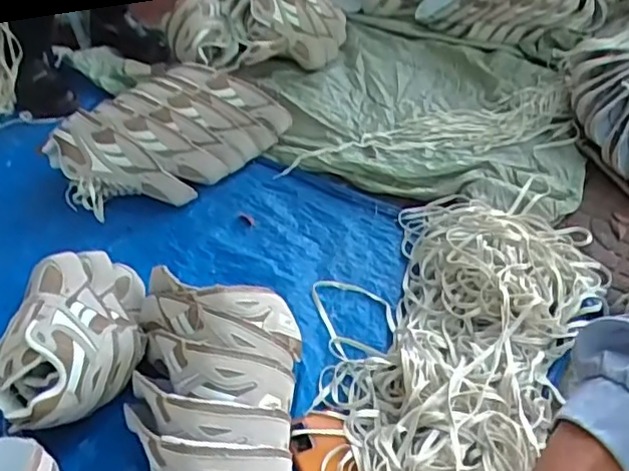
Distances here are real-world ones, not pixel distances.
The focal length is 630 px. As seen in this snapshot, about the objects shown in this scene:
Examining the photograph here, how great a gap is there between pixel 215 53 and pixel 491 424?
1053 mm

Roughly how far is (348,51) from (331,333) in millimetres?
829

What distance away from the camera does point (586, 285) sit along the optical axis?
0.938m

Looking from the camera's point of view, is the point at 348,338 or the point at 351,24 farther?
the point at 351,24

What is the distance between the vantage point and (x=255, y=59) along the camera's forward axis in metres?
1.437

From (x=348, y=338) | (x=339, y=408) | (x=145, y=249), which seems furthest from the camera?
(x=145, y=249)

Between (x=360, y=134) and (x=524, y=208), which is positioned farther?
(x=360, y=134)

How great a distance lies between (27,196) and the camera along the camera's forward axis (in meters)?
1.150

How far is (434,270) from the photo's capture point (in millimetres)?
967

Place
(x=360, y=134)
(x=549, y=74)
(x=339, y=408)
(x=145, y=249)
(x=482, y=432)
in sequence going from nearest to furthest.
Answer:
(x=482, y=432) → (x=339, y=408) → (x=145, y=249) → (x=360, y=134) → (x=549, y=74)

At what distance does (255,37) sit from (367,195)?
0.480m

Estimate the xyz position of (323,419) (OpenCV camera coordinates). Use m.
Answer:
(0.012, 0.236, 0.809)

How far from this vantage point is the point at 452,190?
113.9 centimetres

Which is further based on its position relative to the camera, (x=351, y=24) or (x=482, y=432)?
(x=351, y=24)

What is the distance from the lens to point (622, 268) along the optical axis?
105.5 centimetres

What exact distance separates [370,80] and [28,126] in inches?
30.39

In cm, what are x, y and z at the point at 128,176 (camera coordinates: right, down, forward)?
(-31.6, -10.0, 108.5)

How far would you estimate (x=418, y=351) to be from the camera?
32.36 inches

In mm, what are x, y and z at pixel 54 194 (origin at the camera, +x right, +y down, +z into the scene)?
(-463, -73, 1140)

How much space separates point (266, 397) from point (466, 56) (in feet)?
3.626

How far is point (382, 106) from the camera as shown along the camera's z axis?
1.393 meters

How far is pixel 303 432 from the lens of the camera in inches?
31.10

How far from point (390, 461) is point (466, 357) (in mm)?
180
